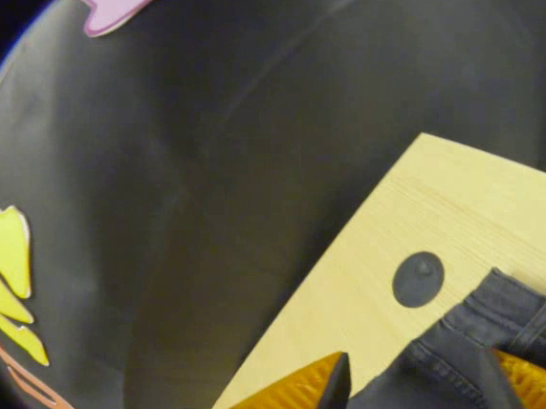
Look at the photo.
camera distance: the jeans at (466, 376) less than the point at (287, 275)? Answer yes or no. Yes
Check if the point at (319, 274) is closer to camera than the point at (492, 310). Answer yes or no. No
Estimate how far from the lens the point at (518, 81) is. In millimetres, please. Approximately 291mm
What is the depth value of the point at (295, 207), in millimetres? Approximately 370mm
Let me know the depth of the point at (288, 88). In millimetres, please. Approximately 309mm
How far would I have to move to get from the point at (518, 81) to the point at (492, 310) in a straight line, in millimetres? Approximately 367mm
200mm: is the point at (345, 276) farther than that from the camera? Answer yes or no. Yes
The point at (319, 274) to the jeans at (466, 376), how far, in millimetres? Approximately 237mm
